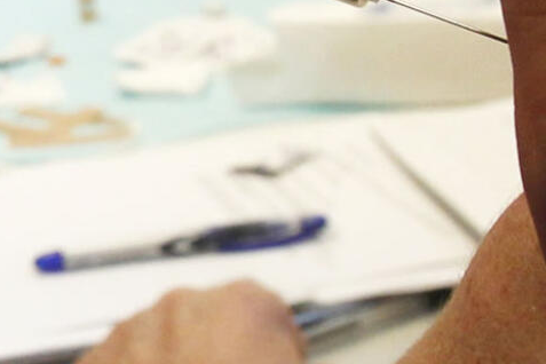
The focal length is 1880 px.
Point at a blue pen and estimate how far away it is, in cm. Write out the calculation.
Position in the image: (192, 246)
Opposite edges: (34, 266), (324, 226)
Apparent span = sqrt((324 - 34)^2 + (266 - 226)^2) = 293 px
Physical span ≈ 13.5 cm
Distance from the camera = focal length * physical span / apparent span = 1880 * 13.5 / 293 = 86.6 cm
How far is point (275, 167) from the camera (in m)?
0.947
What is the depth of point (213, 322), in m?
0.771
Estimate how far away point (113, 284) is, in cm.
84.3
